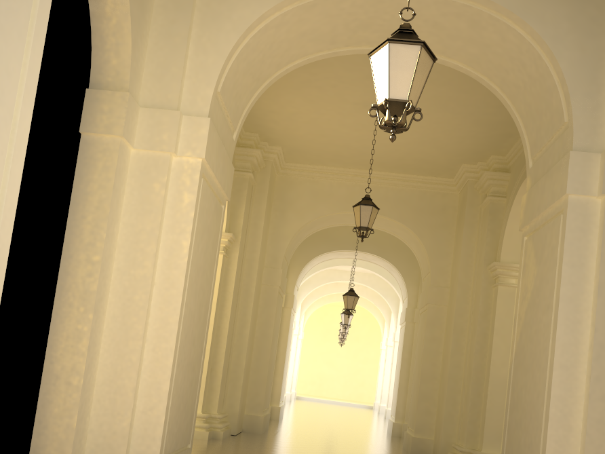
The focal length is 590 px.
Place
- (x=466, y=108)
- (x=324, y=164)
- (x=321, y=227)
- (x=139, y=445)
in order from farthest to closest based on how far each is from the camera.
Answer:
(x=321, y=227), (x=324, y=164), (x=466, y=108), (x=139, y=445)

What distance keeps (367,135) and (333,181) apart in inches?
94.4

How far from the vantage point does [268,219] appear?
1444 centimetres

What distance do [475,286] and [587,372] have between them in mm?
7584

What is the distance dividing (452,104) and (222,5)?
5690mm

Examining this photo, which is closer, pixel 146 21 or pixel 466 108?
pixel 146 21

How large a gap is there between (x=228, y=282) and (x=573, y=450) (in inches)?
335

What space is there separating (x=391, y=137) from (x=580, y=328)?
2.76 m

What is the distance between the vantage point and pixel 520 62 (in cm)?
682

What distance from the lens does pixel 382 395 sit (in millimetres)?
30195

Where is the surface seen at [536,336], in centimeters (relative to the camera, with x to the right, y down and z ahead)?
(242, 113, 610)

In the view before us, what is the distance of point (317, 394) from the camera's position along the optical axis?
129ft

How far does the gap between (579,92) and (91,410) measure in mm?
5656

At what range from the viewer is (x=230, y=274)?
41.7ft

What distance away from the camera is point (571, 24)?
630 cm

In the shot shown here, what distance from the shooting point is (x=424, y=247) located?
14.5 metres

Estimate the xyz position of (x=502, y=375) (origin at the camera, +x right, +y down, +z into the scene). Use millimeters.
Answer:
(3978, 2929, 11568)

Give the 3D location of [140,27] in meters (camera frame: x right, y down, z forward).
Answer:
(-1.59, -1.93, 6.17)

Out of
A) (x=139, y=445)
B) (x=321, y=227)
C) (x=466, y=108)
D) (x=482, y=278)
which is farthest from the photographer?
(x=321, y=227)

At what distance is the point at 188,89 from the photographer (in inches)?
250

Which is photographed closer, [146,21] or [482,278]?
[146,21]

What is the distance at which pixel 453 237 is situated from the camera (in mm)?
14459

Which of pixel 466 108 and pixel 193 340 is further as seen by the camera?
pixel 466 108
